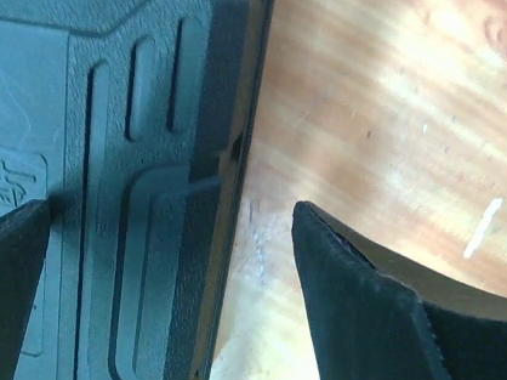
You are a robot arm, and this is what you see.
Given the gripper's current pointing direction, how far ahead of the fingertips is the small white scrap at (497,203) (inches)?
Answer: 0.8 inches
left shift needed to align gripper with the small white scrap at (497,203)?
Answer: nope
